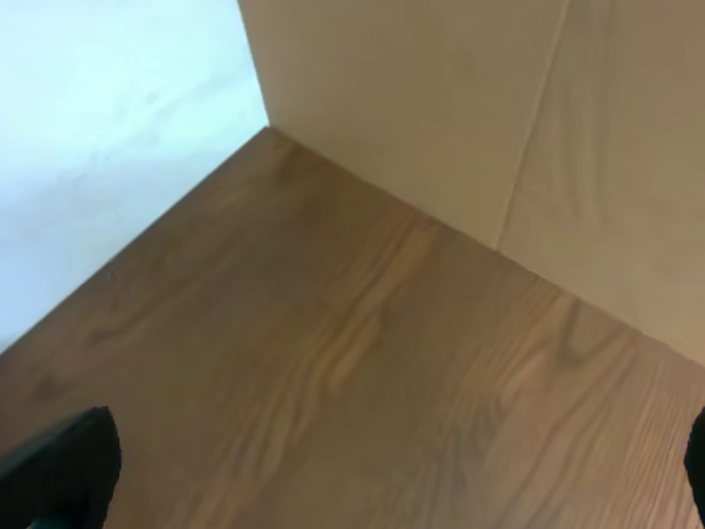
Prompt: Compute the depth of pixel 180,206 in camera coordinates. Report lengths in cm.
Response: Pixel 180,206 sits 76.5cm from the camera.

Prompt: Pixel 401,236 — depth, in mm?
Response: In this image, the depth of pixel 401,236 is roughly 712mm.

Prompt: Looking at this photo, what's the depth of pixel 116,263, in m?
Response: Looking through the camera, pixel 116,263 is about 0.721m away.

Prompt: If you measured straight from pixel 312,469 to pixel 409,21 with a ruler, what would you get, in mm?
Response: Straight-line distance, pixel 312,469 to pixel 409,21: 475mm.

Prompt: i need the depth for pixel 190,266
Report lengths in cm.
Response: The z-distance from the camera to pixel 190,266 is 71.0cm.

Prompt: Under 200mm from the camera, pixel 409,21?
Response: no

